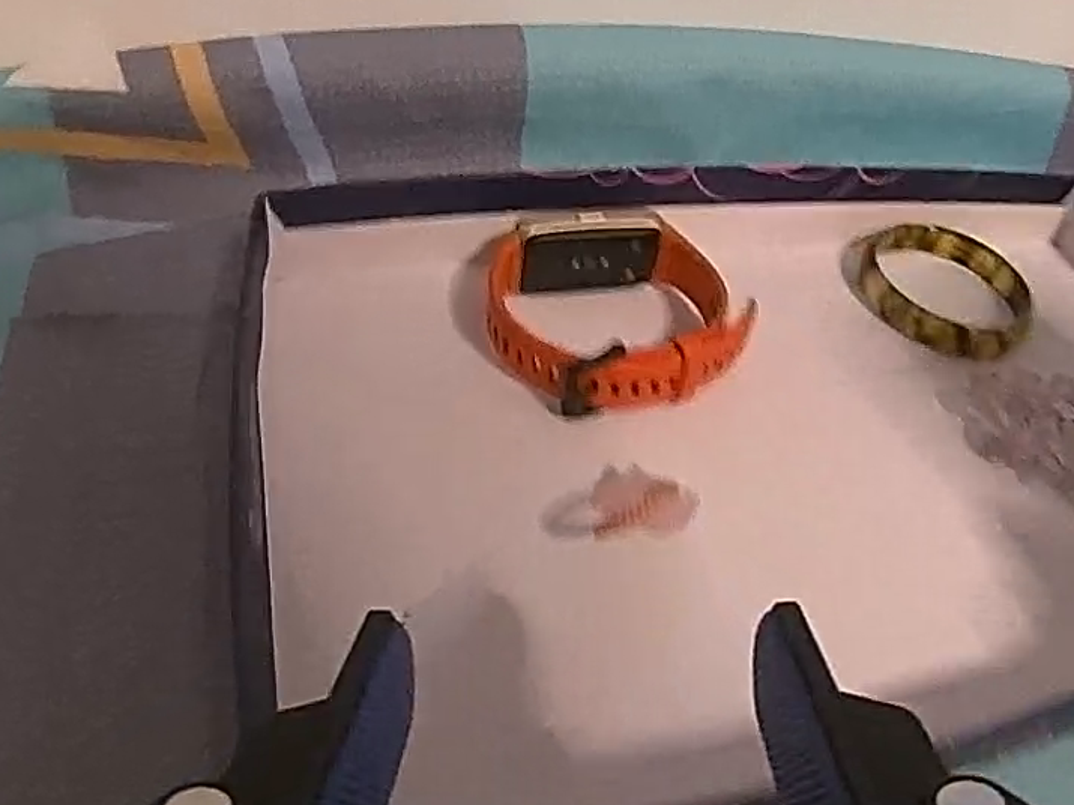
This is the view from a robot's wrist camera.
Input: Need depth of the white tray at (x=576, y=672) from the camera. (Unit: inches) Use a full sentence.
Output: Seen from the camera, the white tray at (x=576, y=672) lies at a depth of 7.1 in.
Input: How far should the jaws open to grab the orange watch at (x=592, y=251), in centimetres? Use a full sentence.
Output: The width of the orange watch at (x=592, y=251) is 6.8 cm.
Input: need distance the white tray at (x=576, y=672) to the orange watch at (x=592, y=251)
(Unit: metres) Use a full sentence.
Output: The distance from the white tray at (x=576, y=672) to the orange watch at (x=592, y=251) is 0.124 m.
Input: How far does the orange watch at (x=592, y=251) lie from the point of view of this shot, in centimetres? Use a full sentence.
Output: Seen from the camera, the orange watch at (x=592, y=251) lies at a depth of 25.9 cm.
